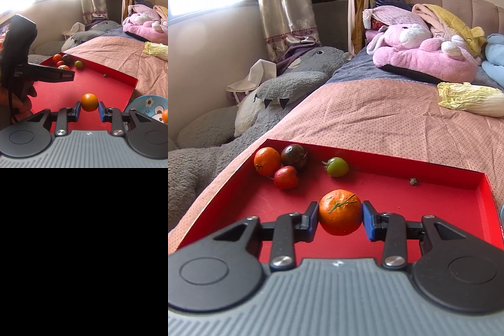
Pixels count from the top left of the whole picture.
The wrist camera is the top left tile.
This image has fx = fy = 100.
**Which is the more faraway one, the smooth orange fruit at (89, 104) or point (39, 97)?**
Point (39, 97)

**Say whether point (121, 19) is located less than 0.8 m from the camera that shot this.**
No

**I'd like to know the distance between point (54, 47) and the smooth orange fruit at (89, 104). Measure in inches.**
41.5 in

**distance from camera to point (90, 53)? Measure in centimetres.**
41.5 cm

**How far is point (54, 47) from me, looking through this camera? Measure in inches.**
40.4 in

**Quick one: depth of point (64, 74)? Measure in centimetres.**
14.7 cm

